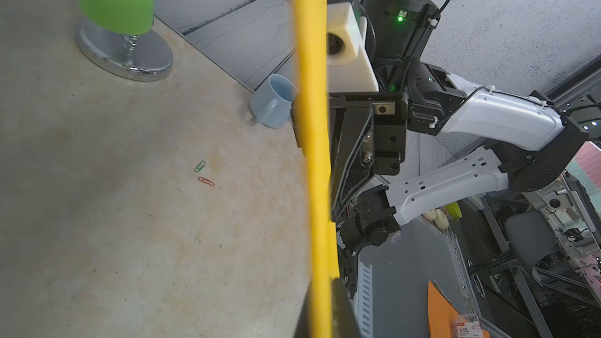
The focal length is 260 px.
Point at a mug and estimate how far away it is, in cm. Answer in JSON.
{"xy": [270, 103], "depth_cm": 58.3}
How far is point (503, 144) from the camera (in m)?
0.411
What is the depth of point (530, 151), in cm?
37.8
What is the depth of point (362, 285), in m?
0.527
